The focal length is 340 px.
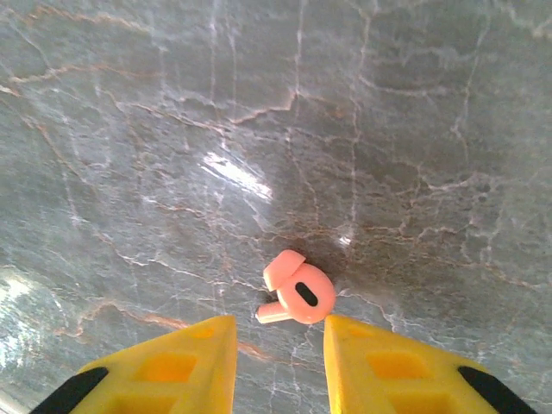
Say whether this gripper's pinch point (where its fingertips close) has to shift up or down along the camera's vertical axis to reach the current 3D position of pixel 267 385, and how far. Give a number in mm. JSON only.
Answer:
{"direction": "down", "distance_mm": 38}

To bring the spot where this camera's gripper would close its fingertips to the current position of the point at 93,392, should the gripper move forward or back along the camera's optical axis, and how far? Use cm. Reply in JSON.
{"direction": "back", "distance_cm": 3.7}

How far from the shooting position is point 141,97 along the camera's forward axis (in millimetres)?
95

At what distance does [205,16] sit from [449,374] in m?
0.092

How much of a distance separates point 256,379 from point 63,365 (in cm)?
12.7

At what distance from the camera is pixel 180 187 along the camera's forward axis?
0.105 meters

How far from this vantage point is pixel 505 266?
0.083 m

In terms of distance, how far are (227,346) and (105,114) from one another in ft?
0.252

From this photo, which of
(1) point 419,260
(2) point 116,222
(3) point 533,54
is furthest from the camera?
(2) point 116,222

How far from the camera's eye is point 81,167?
0.379 ft

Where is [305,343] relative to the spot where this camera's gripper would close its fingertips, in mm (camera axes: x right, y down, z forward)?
(9, 14, 24)

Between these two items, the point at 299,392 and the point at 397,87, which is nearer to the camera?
the point at 397,87

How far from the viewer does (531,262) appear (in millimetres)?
80

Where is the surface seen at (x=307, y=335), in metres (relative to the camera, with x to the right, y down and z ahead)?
(0.010, 0.045, 0.116)

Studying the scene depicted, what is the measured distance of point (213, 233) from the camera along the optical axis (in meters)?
0.109

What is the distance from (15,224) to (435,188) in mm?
164

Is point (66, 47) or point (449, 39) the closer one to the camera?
point (449, 39)

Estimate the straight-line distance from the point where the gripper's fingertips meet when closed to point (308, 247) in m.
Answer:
0.025

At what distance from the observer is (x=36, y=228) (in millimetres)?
140

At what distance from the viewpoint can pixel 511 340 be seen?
91 mm

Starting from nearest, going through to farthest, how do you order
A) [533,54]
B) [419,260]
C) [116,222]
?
[533,54] < [419,260] < [116,222]

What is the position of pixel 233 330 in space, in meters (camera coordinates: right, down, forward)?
(-0.012, 0.032, 0.085)

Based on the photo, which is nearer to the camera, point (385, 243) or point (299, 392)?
point (385, 243)

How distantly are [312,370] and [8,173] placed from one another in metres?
0.138

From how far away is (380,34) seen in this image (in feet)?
0.229

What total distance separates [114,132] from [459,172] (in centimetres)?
9.8

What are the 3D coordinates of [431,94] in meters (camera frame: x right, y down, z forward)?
(0.033, -0.023, 0.072)
